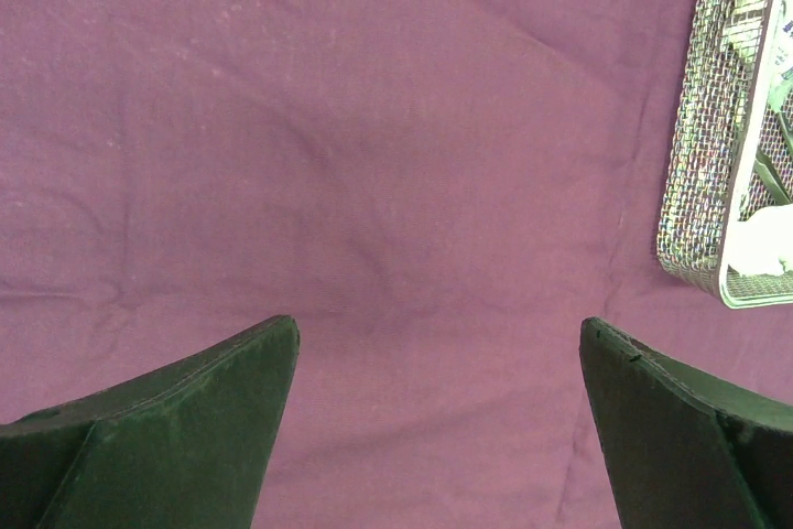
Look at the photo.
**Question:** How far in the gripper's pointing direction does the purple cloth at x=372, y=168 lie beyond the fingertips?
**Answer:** 13.4 cm

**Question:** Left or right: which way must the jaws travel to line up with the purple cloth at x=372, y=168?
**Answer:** left

